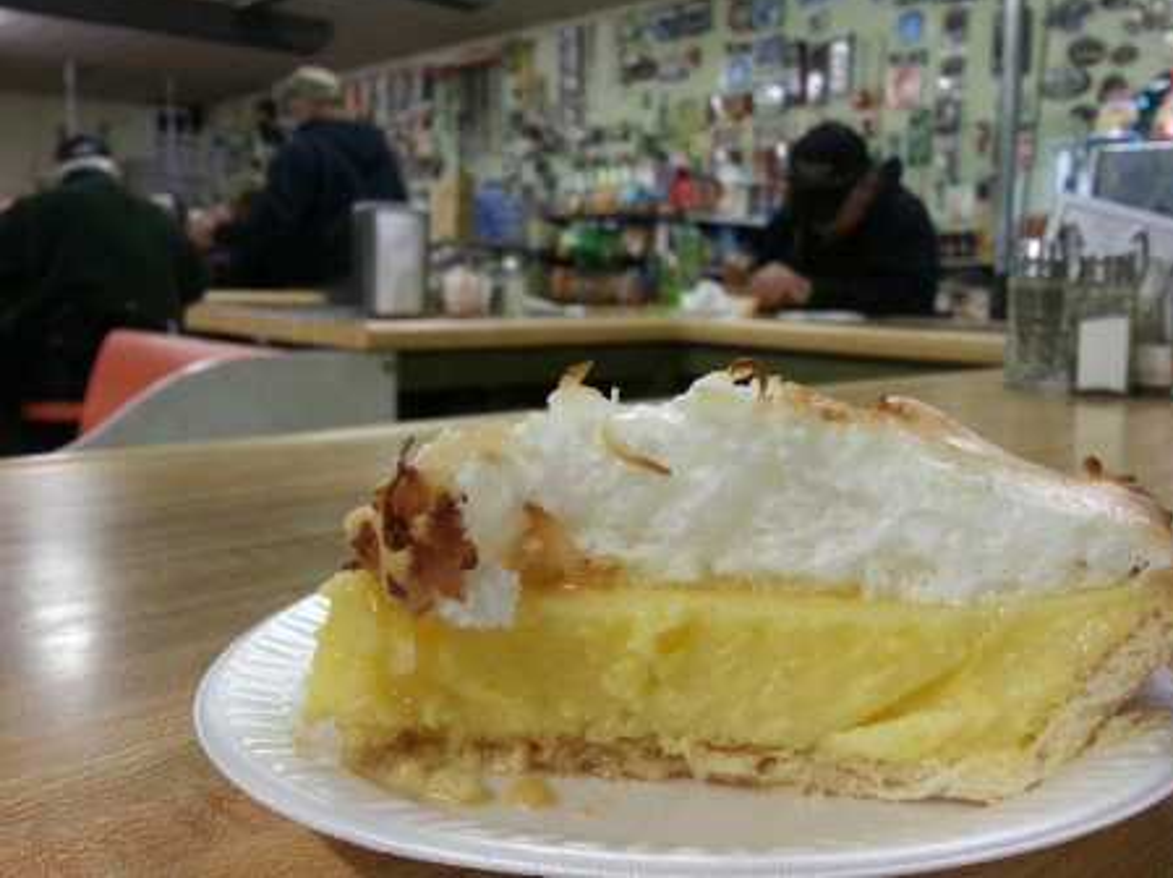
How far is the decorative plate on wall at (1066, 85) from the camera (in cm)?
469.9
